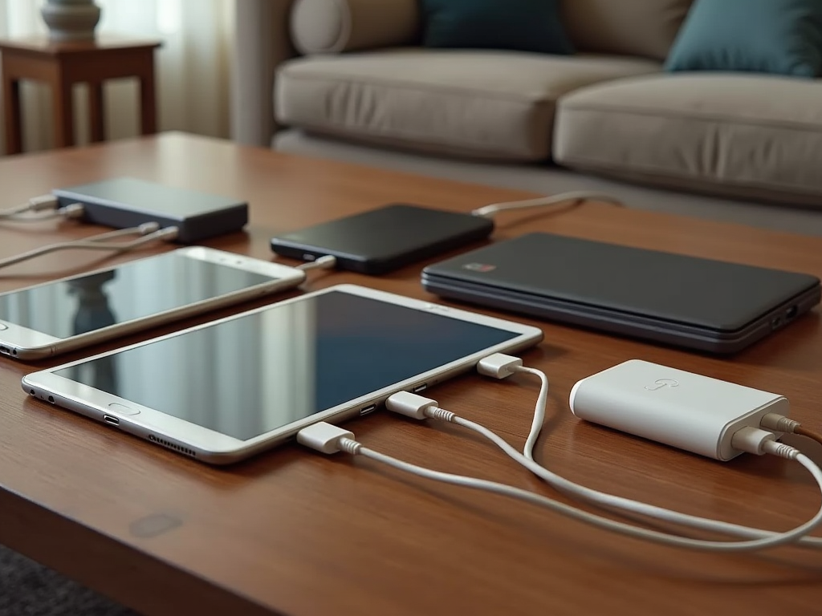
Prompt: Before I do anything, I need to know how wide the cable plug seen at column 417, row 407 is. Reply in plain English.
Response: Probably around 1.1 centimetres.

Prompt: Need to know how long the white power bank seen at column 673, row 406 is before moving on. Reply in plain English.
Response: I'd guess 9.6 centimetres.

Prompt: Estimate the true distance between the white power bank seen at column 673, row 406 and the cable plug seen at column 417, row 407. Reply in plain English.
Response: It comes to 11.5 centimetres.

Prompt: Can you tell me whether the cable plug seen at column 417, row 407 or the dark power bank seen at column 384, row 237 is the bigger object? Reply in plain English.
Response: That's the dark power bank.

